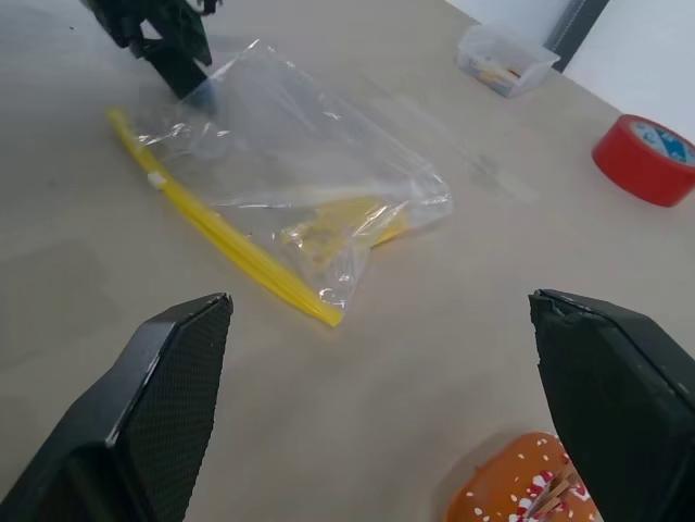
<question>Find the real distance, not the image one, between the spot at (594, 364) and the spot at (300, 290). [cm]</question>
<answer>The actual distance between the spot at (594, 364) and the spot at (300, 290) is close to 17.9 cm.</answer>
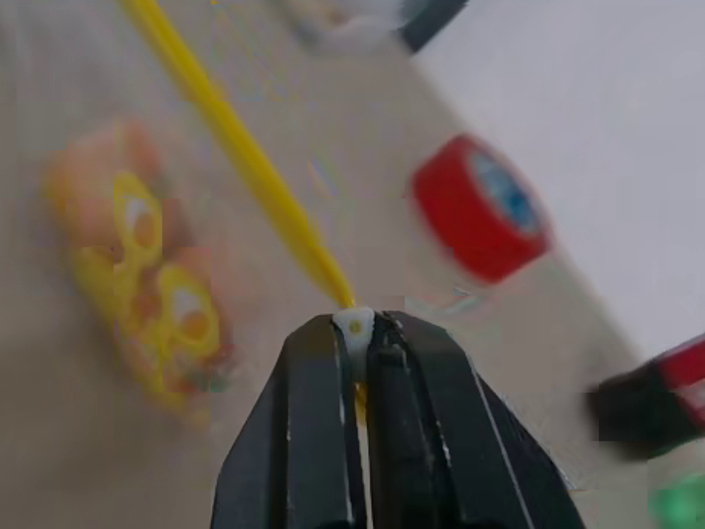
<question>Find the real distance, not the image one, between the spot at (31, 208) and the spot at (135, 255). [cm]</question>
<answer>The actual distance between the spot at (31, 208) and the spot at (135, 255) is close to 4.5 cm.</answer>
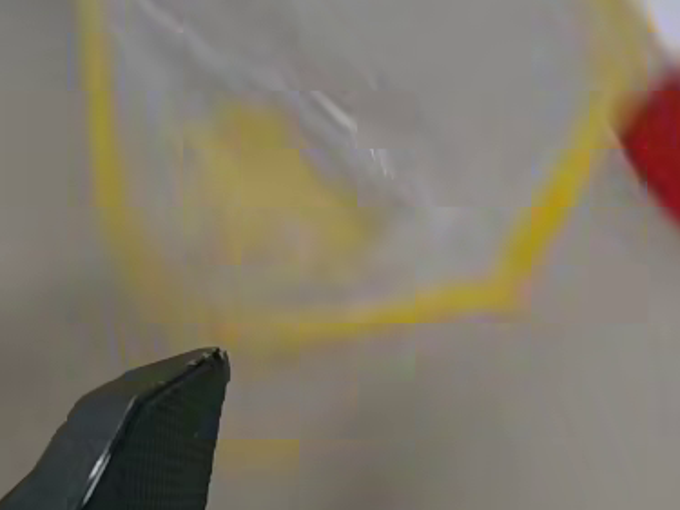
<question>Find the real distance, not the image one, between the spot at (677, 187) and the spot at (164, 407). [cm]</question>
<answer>The actual distance between the spot at (677, 187) and the spot at (164, 407) is close to 41.2 cm.</answer>
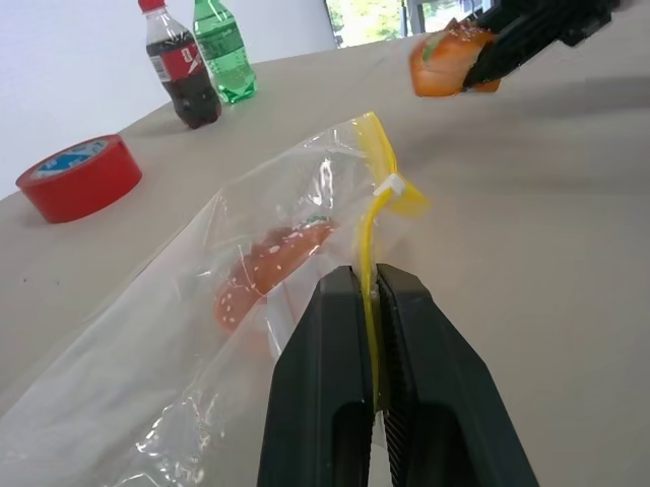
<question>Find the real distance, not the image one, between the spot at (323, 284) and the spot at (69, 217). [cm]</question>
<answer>The actual distance between the spot at (323, 284) and the spot at (69, 217) is close to 42.4 cm.</answer>
